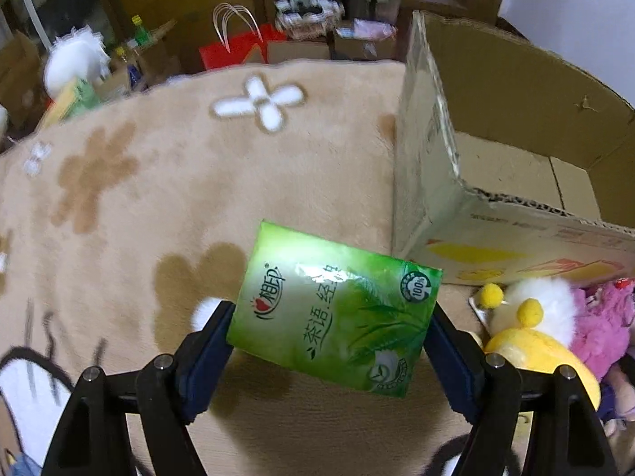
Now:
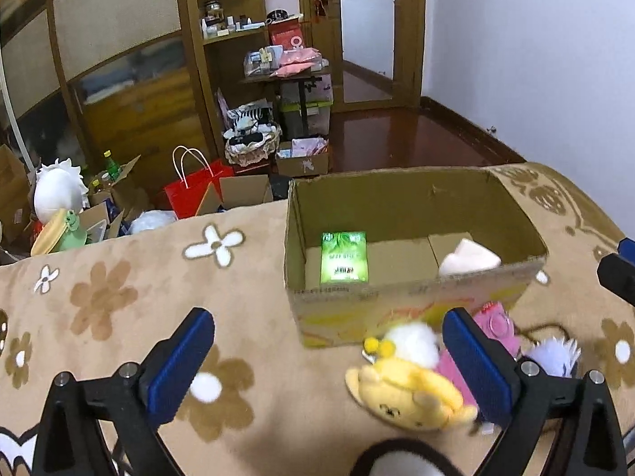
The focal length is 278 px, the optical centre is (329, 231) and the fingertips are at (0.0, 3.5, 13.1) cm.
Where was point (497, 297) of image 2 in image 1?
[632, 273]
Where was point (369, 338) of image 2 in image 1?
[492, 285]
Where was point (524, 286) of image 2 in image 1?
out of view
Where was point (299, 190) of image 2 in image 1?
[430, 29]
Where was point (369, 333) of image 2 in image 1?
[498, 278]
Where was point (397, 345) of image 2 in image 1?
[544, 308]
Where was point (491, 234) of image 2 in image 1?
[615, 185]
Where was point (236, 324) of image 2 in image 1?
[281, 218]
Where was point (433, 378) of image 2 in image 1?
[582, 369]
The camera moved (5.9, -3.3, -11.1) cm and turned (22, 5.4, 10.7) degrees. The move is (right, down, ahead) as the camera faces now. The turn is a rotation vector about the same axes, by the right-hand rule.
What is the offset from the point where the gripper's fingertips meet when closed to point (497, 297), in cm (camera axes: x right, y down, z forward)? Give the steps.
In image 1: (632, 273)
Lens distortion: too large to triangulate
Depth by eye ≈ 22.8 cm
Right of the camera ≈ 16.4 cm
Down from the camera ≈ 6.5 cm
From the fingertips = (right, down, depth) - fingertips = (16.4, 6.5, 22.8) - (0.0, 3.5, 13.1) = (16.4, 3.0, 9.7) cm
Between the fingers? no
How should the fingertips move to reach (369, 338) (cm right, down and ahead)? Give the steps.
In image 1: (492, 285)
Lens distortion: too large to triangulate
Depth by eye ≈ 25.0 cm
Right of the camera ≈ 3.9 cm
Down from the camera ≈ 10.3 cm
From the fingertips = (right, down, depth) - fingertips = (3.9, 10.3, 25.0) - (0.0, 3.5, 13.1) = (3.9, 6.8, 11.9) cm
Between the fingers? no
